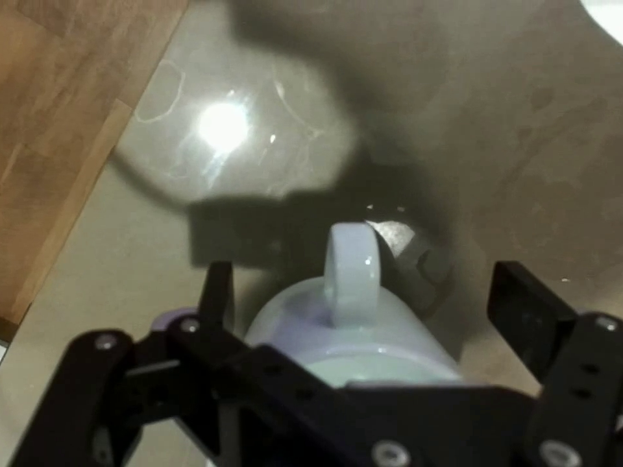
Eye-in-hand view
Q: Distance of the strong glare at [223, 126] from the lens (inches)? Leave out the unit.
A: 7.0
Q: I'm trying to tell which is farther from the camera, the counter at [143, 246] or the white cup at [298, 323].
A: counter
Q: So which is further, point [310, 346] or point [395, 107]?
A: point [395, 107]
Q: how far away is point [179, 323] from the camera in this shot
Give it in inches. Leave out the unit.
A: 4.5
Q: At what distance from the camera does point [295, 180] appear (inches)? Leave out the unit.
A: 7.4
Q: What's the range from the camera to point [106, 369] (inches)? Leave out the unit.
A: 3.8
